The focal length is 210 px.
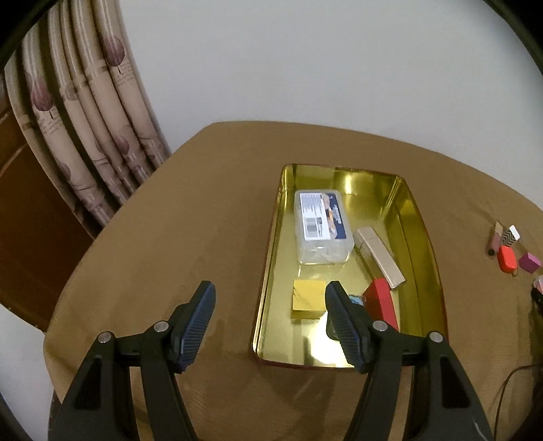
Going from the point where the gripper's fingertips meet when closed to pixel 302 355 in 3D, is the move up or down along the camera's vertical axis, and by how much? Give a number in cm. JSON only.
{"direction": "down", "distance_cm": 8.4}

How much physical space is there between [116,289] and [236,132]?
42.3 cm

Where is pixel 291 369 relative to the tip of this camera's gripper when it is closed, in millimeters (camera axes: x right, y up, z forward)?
(19, -96, 33)

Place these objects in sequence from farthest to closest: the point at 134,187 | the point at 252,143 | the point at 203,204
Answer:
the point at 134,187, the point at 252,143, the point at 203,204

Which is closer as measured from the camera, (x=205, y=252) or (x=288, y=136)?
(x=205, y=252)

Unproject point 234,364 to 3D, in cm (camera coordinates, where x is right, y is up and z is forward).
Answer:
(-3.5, -13.0, 16.9)

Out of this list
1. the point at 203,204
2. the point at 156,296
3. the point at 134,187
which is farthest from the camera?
the point at 134,187

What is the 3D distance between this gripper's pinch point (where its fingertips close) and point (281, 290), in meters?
0.09

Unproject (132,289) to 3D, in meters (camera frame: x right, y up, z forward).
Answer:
(-0.182, -0.081, 0.226)

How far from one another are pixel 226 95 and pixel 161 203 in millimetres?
382

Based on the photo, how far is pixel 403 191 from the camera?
243 mm

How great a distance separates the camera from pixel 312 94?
1.427 feet

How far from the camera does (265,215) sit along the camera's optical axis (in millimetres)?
287

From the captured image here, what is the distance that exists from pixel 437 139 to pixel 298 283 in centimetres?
52.5

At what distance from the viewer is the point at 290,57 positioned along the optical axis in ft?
1.23

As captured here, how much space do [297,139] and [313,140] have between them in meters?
0.04

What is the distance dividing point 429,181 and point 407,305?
0.26 metres

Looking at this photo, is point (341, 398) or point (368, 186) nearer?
point (341, 398)

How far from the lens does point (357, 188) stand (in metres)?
0.28

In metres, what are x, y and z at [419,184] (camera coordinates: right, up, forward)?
(0.270, 0.081, 0.307)

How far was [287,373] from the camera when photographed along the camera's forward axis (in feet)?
0.53

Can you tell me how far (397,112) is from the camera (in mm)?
383

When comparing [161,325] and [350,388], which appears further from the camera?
[350,388]

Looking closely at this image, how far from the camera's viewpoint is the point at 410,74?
0.971ft

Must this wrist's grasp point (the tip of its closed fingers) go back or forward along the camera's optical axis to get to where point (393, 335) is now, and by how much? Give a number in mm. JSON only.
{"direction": "back", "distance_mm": 66}

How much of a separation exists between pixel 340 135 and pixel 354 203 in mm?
222

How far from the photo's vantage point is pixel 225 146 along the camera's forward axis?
43.1cm
